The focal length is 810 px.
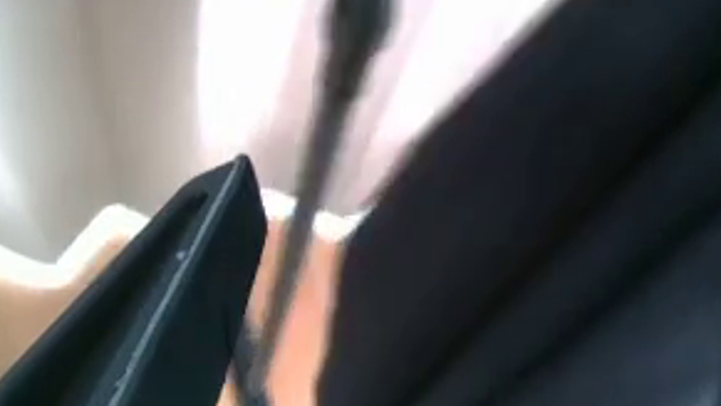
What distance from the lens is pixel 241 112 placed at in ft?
3.316

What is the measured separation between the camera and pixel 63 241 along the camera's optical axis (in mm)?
1146

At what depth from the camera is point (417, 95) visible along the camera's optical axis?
1079 mm

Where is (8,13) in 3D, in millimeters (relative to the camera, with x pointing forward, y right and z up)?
(767, -298, 164)

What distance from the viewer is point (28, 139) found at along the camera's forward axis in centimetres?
92.2

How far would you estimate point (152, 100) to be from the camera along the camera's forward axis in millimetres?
936

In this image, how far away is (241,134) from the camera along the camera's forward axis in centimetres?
106.0

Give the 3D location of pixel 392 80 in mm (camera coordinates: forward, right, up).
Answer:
(994, 43, 149)

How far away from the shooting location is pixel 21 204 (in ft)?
3.267

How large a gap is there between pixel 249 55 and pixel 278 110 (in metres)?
0.179

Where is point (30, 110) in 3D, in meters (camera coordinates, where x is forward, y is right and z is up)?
(0.886, -0.324, 0.094)

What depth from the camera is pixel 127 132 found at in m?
1.017

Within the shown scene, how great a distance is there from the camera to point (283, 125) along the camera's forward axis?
1.113m

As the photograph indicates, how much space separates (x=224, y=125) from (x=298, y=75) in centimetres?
11.1
